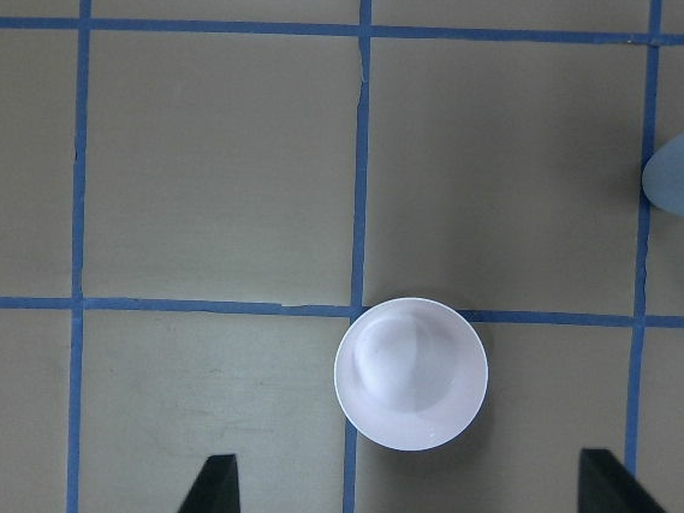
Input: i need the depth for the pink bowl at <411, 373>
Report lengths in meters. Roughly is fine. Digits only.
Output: 0.47
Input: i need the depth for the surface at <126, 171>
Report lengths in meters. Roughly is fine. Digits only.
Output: 0.48
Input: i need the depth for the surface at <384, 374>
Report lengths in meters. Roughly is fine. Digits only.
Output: 0.47
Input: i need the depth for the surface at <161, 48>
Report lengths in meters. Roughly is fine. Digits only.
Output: 0.48
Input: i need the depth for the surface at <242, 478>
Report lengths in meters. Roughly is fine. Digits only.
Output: 0.48
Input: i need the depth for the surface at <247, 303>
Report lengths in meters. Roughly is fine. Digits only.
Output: 0.48
